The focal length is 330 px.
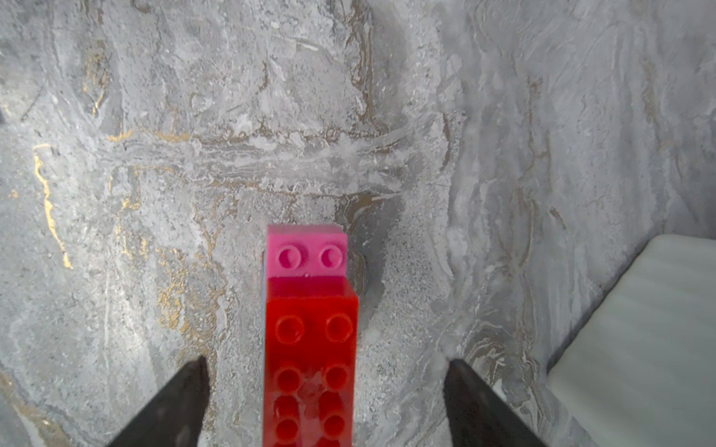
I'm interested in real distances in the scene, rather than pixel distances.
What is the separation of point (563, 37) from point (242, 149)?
259mm

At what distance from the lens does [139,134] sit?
7.14 inches

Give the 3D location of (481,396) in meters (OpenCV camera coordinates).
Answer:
(0.028, 0.037, 0.083)

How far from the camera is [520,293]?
0.29 m

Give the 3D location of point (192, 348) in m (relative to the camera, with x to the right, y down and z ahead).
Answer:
(-0.111, 0.076, 0.214)

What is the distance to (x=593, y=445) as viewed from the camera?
34.7 cm

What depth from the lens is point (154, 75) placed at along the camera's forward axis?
17.8cm

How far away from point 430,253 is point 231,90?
0.18 meters

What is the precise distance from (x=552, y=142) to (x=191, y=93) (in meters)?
0.27

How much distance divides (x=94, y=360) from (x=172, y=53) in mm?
183

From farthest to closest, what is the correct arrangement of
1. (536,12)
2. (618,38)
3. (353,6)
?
(618,38) → (536,12) → (353,6)

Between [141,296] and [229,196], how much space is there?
8.0 cm

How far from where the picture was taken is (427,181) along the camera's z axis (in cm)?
24.6

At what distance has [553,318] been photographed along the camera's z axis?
0.31 m

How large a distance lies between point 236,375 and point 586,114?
1.082 feet

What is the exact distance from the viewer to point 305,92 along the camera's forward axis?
20.7 centimetres

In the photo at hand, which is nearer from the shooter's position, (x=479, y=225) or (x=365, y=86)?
(x=365, y=86)

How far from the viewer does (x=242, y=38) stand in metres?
0.19

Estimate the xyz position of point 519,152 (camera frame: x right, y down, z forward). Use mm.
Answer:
(125, -53, 267)

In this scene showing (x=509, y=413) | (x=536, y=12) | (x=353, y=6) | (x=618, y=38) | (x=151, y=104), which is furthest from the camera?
(x=618, y=38)

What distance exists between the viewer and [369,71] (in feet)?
0.72

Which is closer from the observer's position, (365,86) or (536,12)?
(365,86)
